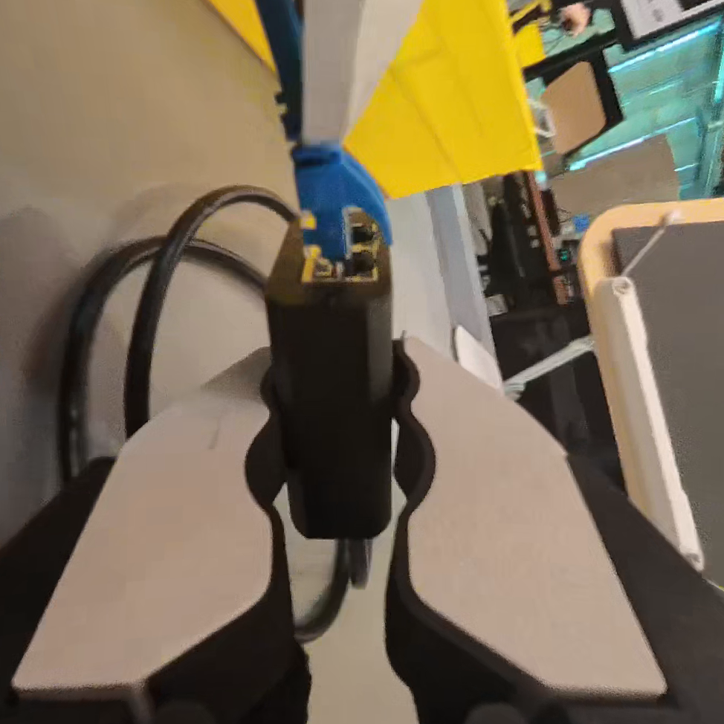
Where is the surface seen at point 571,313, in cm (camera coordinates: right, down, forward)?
(59.2, -12.9, 171.9)

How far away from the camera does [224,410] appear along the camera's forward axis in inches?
4.00

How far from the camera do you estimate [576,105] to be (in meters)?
2.72

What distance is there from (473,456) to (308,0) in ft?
0.21

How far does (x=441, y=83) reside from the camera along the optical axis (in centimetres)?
31.7

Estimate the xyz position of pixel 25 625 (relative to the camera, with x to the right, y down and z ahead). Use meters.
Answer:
(-0.038, 0.030, 0.065)

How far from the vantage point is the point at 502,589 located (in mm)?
72

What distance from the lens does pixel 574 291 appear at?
2.34 meters

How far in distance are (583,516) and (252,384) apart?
0.197 feet

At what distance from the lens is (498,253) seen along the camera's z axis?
309.3 centimetres

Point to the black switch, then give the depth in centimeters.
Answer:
[329, 402], 10.4 centimeters

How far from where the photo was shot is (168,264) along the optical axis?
165 mm

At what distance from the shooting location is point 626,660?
6.4 centimetres
